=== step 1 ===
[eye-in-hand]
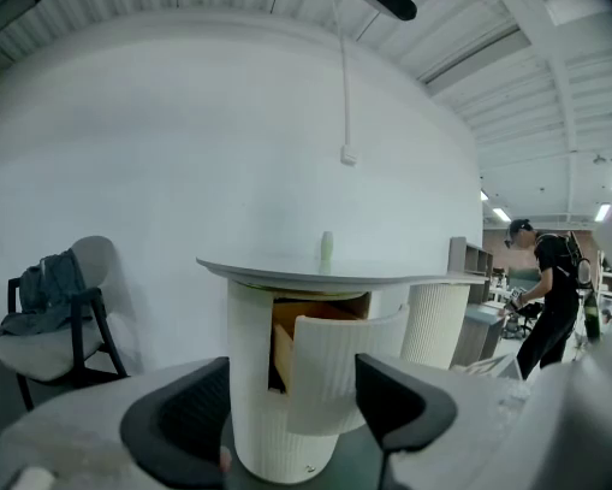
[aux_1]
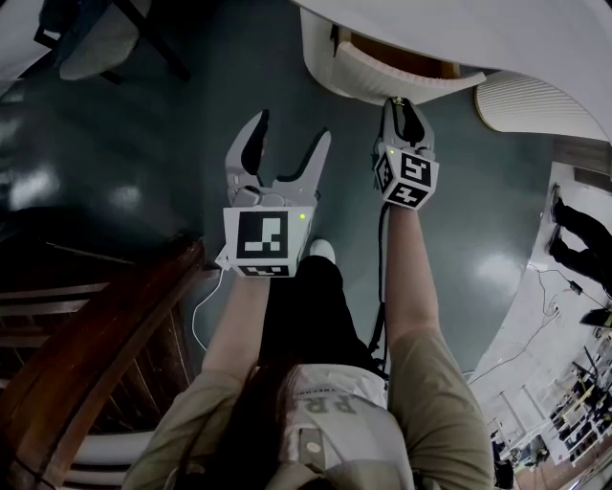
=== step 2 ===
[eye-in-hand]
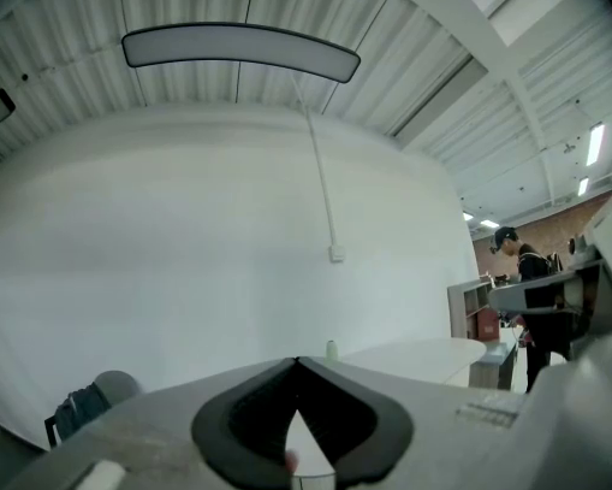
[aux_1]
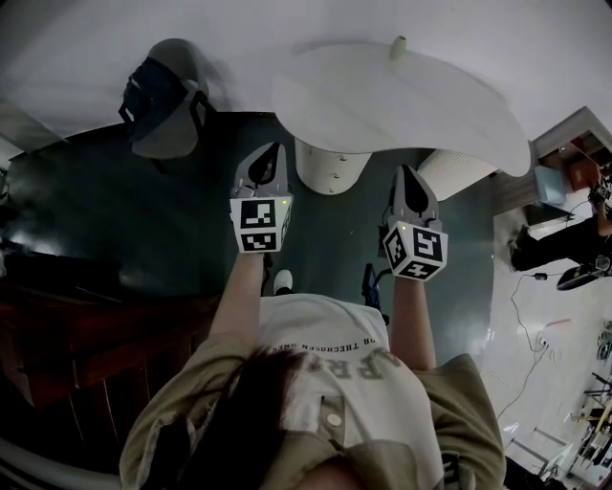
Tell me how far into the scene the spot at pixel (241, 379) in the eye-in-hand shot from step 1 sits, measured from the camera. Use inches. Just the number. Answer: 12.8
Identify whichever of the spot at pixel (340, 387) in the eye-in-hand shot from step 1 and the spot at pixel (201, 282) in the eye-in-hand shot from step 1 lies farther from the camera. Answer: spot at pixel (201, 282) in the eye-in-hand shot from step 1
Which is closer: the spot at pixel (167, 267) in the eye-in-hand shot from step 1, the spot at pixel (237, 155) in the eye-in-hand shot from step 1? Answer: spot at pixel (167, 267) in the eye-in-hand shot from step 1
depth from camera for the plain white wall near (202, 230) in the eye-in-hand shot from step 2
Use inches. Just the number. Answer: 31.4
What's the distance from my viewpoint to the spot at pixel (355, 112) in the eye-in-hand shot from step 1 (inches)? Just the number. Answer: 39.3
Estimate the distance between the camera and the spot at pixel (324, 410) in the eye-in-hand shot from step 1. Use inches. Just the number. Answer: 8.2
